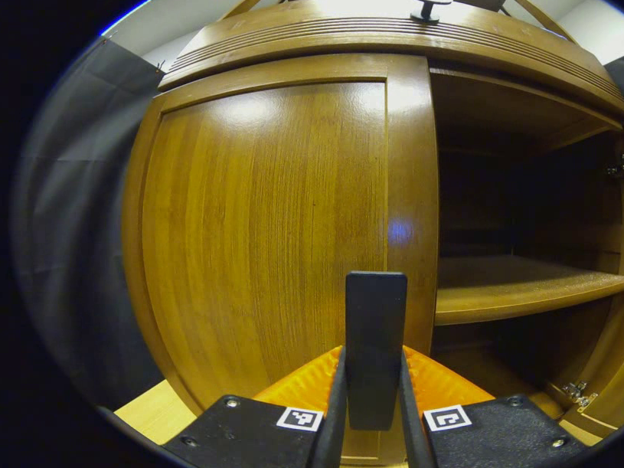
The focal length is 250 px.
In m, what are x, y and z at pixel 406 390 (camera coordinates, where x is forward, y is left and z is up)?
(0.078, -0.034, -0.076)

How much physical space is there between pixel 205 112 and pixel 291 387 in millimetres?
222

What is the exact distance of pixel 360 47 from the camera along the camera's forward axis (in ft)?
0.461

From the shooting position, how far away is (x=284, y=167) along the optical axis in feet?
0.518

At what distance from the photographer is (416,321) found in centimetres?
14.2

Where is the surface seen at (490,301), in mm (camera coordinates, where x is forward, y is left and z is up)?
(157, -144, -67)

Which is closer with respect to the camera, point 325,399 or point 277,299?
point 325,399

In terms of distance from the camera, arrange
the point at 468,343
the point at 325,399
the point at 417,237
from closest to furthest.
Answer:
the point at 325,399 < the point at 417,237 < the point at 468,343

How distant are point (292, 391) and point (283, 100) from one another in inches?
7.83

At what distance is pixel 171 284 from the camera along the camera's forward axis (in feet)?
0.608

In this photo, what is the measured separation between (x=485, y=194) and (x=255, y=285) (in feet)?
1.587

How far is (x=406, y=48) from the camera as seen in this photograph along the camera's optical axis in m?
0.131

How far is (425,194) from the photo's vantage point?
0.137 m

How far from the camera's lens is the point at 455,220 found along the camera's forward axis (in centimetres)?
43.0

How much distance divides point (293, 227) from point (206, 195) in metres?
0.076

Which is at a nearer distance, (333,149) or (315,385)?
(315,385)

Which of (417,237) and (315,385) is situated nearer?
(315,385)

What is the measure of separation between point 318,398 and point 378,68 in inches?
8.93

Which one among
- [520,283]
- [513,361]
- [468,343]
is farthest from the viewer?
[468,343]

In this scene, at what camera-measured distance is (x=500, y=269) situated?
273mm

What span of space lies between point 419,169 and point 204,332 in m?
0.220

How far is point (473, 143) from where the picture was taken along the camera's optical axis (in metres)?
0.335

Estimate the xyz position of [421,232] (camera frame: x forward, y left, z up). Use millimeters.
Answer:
(139, -67, 1)
